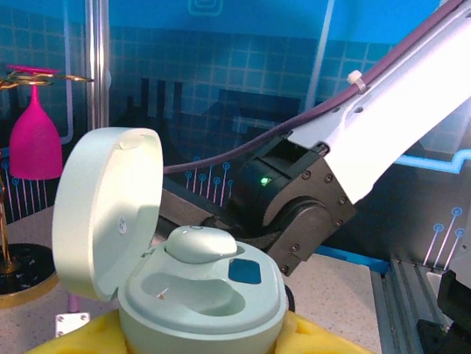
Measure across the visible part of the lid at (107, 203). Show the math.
Real size ~ 3.8 cm
Edges: (92, 297), (120, 128)
Apparent size = sqrt((120 - 92)**2 + (297 - 128)**2) = 171 px
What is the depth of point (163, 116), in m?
0.807
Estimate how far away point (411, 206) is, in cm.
66.6
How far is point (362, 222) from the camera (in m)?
0.711
